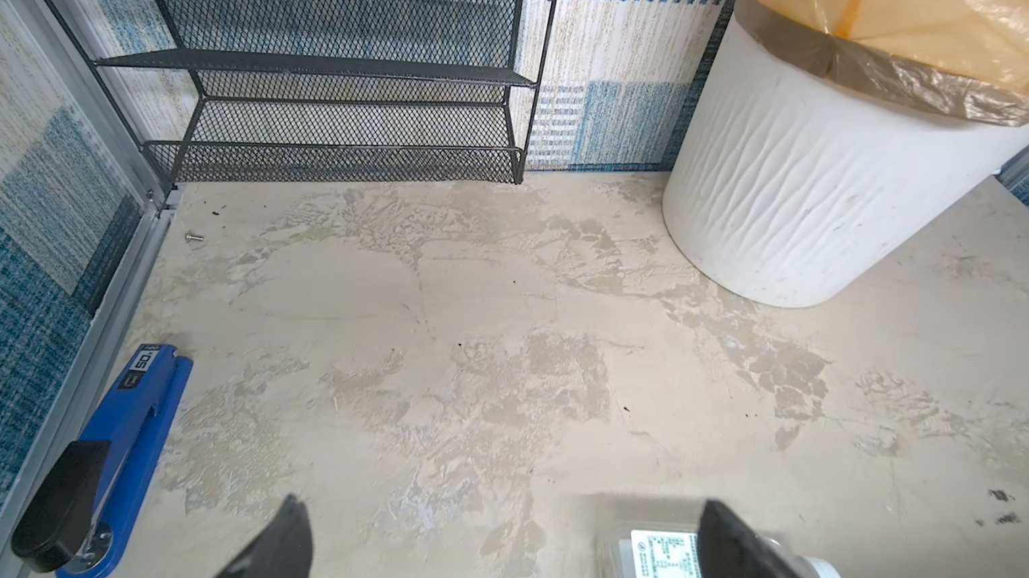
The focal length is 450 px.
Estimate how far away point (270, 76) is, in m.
0.46
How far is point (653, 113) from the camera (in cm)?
57.2
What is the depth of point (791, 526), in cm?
35.7
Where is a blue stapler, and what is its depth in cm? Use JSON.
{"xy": [71, 533], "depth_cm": 27.1}
